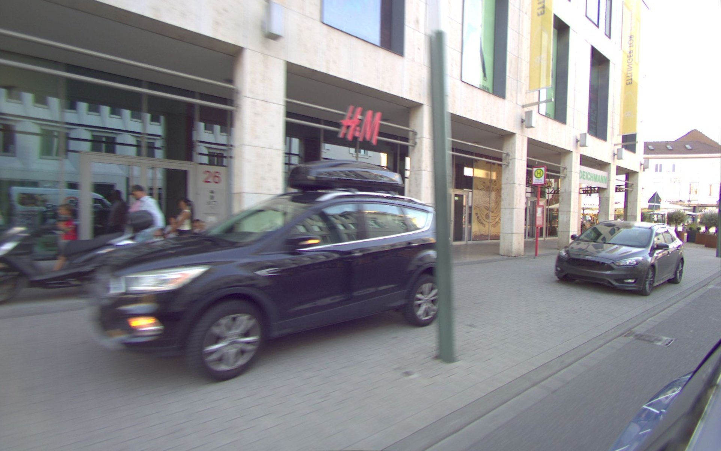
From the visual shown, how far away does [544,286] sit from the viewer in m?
7.88

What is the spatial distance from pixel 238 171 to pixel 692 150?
7411 cm

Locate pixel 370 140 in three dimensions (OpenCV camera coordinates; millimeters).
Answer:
(366, -1888, 9060)

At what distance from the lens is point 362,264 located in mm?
4344

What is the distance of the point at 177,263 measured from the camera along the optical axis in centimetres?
318

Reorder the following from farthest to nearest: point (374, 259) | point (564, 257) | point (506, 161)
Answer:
point (506, 161) > point (564, 257) > point (374, 259)

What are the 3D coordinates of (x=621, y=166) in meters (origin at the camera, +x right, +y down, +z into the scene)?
(15.38, -3.05, 21.57)

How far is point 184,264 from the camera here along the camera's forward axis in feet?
10.4

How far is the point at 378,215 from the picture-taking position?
540 centimetres

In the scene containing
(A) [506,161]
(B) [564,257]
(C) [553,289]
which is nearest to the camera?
(C) [553,289]

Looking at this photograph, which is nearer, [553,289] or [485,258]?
[553,289]

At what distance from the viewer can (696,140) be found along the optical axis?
193 feet

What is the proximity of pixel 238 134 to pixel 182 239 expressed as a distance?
3.82m

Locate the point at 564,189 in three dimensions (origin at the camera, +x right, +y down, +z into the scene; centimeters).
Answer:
(930, -135, 1660)

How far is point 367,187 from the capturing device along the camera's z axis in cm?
499

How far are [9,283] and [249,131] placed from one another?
4.12 meters

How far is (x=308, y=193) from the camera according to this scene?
14.9ft

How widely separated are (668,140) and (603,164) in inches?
2191

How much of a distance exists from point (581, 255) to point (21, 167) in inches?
1179

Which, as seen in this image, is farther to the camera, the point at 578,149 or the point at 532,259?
the point at 578,149

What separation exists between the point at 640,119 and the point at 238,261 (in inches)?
890

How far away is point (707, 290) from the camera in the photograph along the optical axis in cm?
846

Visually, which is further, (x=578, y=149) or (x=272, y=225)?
(x=578, y=149)
